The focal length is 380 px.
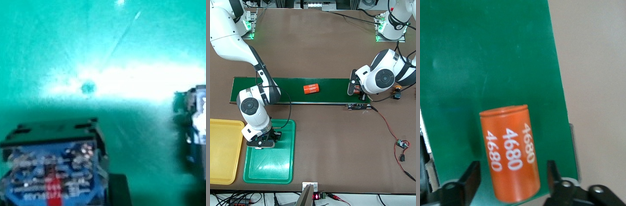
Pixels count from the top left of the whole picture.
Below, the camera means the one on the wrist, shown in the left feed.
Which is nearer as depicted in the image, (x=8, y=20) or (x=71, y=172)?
(x=71, y=172)

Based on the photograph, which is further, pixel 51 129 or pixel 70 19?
pixel 70 19

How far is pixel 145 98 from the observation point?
191mm

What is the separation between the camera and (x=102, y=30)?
19.1cm

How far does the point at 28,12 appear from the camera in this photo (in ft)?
0.628

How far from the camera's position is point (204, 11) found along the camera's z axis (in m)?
0.191

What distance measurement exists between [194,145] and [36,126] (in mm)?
69

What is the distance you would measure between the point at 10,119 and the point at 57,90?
2.8 cm

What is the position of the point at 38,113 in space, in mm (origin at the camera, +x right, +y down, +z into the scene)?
(-33, 5, 191)

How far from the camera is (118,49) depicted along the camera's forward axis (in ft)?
0.626

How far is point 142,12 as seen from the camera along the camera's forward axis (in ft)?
0.627

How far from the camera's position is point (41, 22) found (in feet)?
0.627

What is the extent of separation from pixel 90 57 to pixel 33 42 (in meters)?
0.030

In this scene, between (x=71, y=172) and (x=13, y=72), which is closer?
(x=71, y=172)

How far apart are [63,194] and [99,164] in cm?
1.6

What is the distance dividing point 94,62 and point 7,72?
0.045 metres

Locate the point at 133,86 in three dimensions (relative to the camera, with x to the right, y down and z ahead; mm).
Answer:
(15, -9, 191)

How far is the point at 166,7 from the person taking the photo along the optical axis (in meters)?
0.191

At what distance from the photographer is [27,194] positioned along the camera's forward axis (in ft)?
0.427

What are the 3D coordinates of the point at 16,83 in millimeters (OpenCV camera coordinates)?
(-44, -10, 191)

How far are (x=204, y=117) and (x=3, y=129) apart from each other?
3.83 inches
